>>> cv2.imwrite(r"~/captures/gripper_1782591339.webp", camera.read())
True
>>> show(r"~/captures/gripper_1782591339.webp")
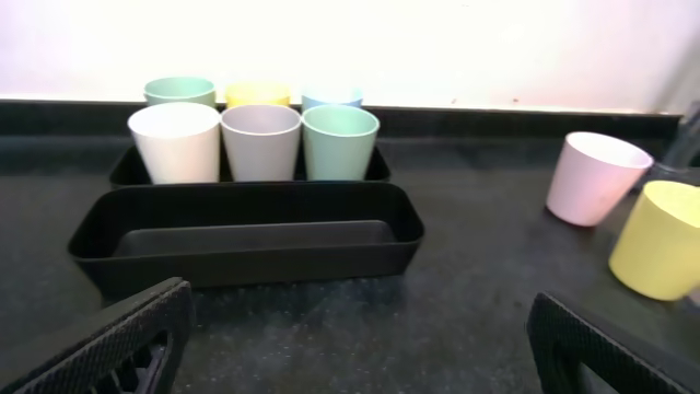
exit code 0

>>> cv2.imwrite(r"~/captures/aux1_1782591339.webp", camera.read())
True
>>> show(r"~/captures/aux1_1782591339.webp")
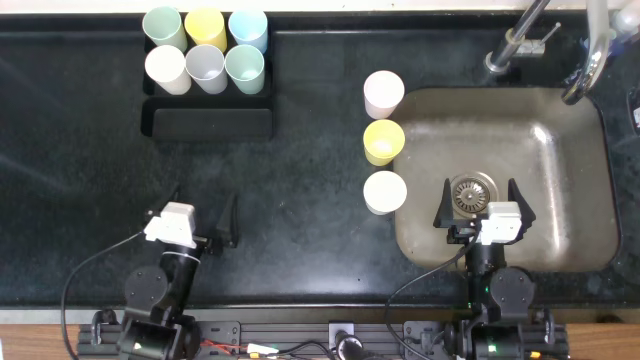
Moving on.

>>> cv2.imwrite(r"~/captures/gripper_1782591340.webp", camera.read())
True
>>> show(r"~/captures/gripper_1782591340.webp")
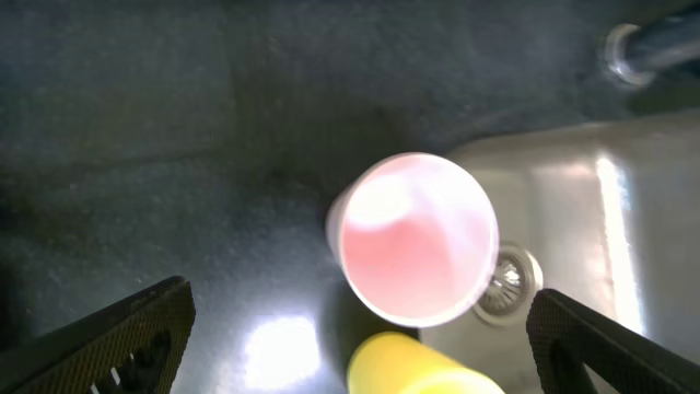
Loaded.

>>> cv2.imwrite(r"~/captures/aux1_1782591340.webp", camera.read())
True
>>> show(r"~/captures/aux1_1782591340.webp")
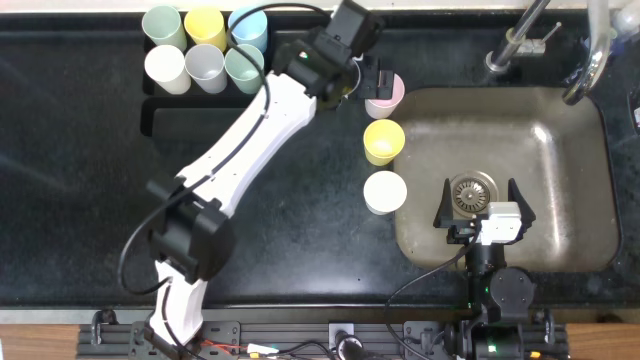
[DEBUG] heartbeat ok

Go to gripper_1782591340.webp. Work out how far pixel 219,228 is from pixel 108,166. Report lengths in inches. 2.8
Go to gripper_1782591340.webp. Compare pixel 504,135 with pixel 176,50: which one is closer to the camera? pixel 176,50
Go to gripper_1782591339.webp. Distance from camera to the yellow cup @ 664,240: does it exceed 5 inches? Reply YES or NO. YES
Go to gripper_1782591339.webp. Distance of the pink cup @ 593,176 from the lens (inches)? 14.7
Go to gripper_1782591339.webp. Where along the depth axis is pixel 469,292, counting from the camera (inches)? 12.0
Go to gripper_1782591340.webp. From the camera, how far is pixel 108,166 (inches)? 8.1
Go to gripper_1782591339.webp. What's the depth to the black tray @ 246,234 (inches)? 13.2
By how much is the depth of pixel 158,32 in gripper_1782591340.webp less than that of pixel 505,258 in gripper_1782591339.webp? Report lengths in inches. 5.2
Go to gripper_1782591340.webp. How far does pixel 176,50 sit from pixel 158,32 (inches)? 0.6
